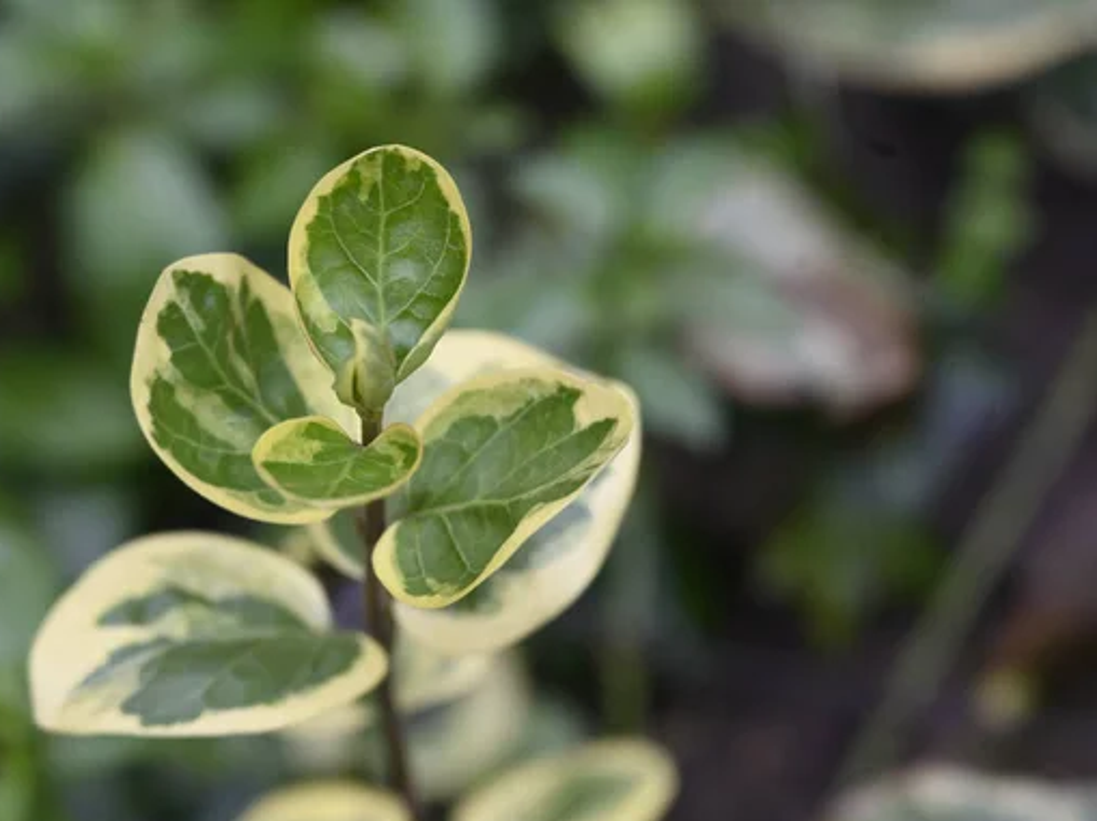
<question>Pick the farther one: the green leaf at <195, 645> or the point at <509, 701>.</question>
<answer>the point at <509, 701></answer>
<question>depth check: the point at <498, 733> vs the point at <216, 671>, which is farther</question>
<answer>the point at <498, 733></answer>
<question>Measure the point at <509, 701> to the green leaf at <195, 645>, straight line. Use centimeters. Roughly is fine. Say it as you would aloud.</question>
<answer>twelve centimetres</answer>
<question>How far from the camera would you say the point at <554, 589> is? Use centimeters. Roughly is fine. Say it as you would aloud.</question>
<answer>twenty-three centimetres</answer>
